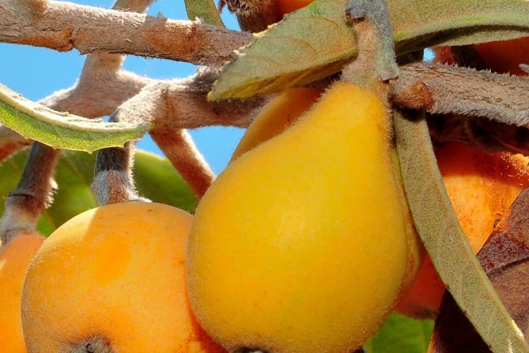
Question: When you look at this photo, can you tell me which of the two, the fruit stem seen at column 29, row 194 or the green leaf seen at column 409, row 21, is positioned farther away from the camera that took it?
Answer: the fruit stem

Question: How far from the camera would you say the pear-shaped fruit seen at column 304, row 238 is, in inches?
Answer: 9.9 in

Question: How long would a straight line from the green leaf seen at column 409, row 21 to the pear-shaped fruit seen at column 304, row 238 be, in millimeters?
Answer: 41 mm

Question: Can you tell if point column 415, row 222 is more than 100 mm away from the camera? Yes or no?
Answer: yes

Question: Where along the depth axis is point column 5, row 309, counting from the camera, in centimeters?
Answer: 31.9 cm

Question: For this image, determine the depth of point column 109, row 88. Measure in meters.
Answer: 0.351 m

